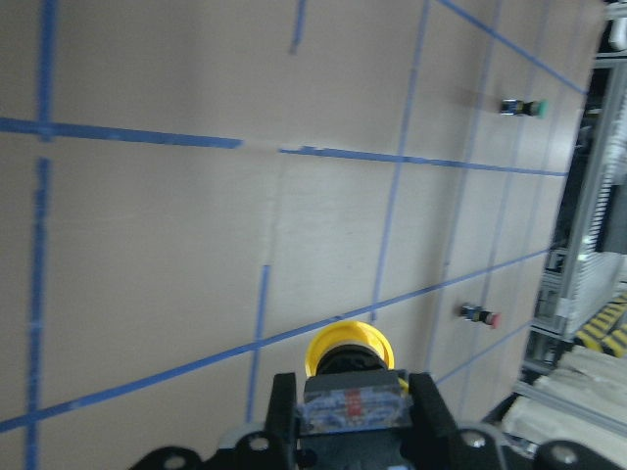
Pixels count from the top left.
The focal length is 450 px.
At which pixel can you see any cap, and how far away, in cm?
(351, 344), 18 centimetres
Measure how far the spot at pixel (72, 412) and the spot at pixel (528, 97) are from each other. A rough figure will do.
~105 centimetres
